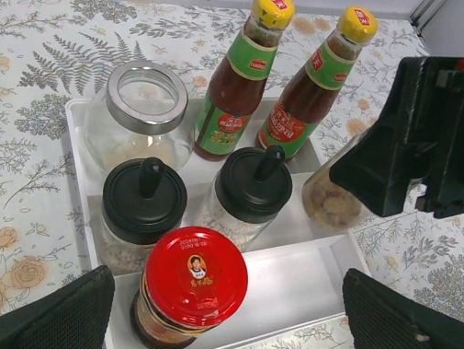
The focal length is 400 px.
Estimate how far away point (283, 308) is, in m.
0.41
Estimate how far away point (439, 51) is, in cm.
76.4
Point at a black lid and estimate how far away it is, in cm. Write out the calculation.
Pixel: (145, 192)
Edges: (103, 201), (186, 201)
Size in the image = 186 - 103 = 83 px
Actual size: about 5.9 cm
Distance = focal length * actual size / size in the image = 400 * 5.9 / 83 = 28.4 cm
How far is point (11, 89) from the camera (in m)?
0.41
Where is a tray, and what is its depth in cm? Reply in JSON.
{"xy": [291, 301], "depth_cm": 41.1}
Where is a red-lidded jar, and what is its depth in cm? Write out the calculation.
Pixel: (191, 294)
Edges: (155, 245), (211, 327)
Size in the image = sqrt((211 - 155)^2 + (327 - 245)^2) = 99 px
Actual size: about 6.1 cm
Distance = focal length * actual size / size in the image = 400 * 6.1 / 99 = 24.6 cm
